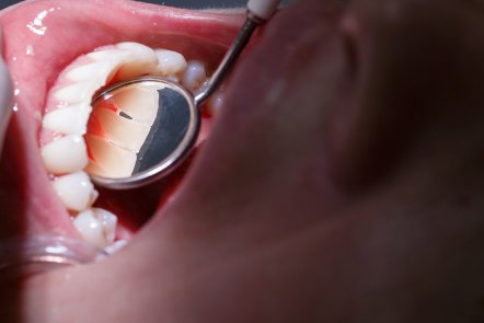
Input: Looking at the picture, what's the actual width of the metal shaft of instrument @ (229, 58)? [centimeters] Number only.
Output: 0.3
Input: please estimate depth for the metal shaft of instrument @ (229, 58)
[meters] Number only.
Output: 0.281
